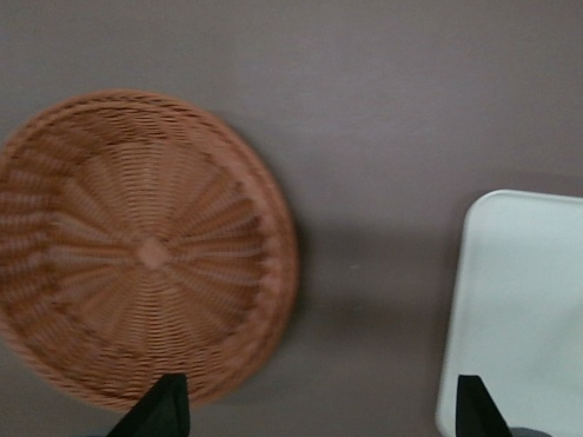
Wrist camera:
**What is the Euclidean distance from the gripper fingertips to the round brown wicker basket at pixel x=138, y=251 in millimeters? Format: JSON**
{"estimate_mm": 350}

